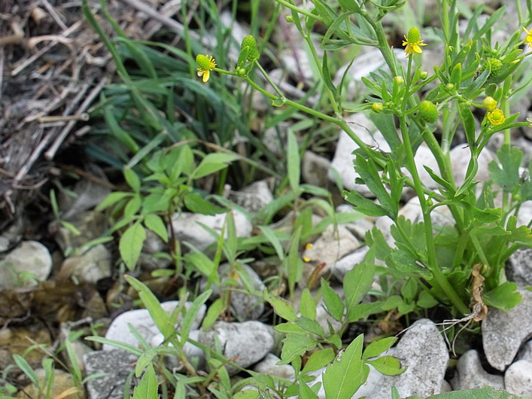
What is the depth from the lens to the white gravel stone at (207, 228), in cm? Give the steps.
Edge pixels: (173, 232), (252, 228)
Actual size across the line of sight ≈ 3.1 cm
Apparent size = √((252 - 173)² + (232 - 228)²) = 79 px
Focal length ≈ 2200 px
Depth = focal length · actual size / apparent size = 2200 · 3.1 / 79 = 86.3 cm
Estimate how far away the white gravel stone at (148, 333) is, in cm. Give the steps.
Edge pixels: (103, 344), (200, 350)
Actual size across the line of sight ≈ 3.7 cm
Apparent size = √((200 - 103)² + (350 - 344)²) = 97 px
Depth = focal length · actual size / apparent size = 2200 · 3.7 / 97 = 83.9 cm
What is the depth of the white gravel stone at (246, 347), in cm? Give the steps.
Edge pixels: (210, 331), (274, 331)
Actual size across the line of sight ≈ 2.4 cm
Apparent size = 274 - 210 = 64 px
Depth = focal length · actual size / apparent size = 2200 · 2.4 / 64 = 82.5 cm
